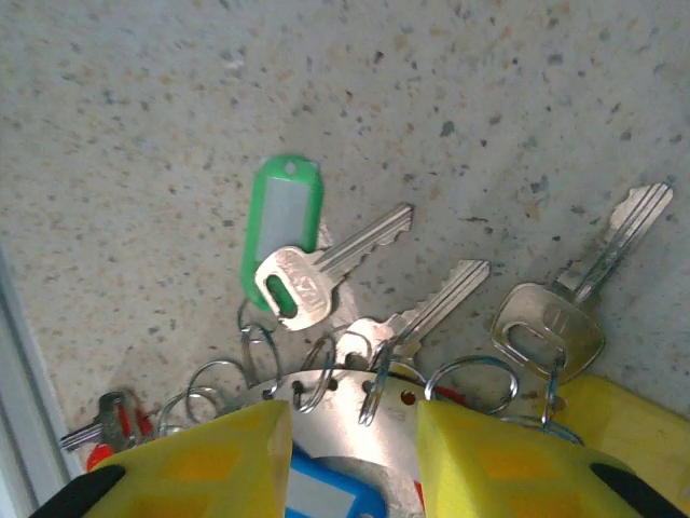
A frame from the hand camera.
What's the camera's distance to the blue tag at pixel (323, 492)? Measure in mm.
Close to 135 mm.
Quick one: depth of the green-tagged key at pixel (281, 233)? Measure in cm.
It's roughly 13.0 cm from the lens.
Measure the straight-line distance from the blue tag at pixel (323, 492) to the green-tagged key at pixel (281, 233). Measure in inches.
The distance is about 3.3 in.
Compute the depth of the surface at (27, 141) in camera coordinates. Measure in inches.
It's 6.8 in away.
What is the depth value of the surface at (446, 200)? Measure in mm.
112 mm or so.
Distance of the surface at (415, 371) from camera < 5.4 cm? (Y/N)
N
